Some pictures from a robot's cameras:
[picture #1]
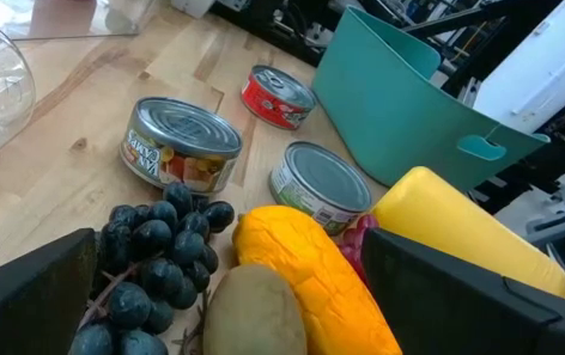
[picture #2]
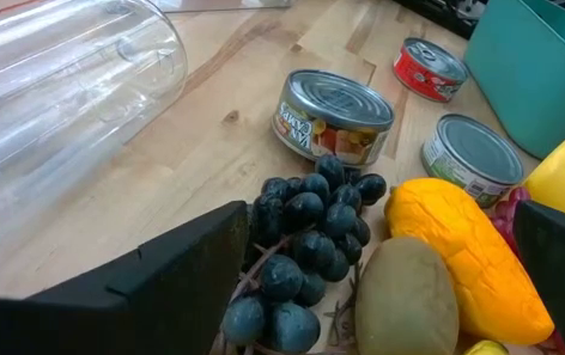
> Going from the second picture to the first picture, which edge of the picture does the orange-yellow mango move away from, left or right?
right
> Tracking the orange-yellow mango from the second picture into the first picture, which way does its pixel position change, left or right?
left
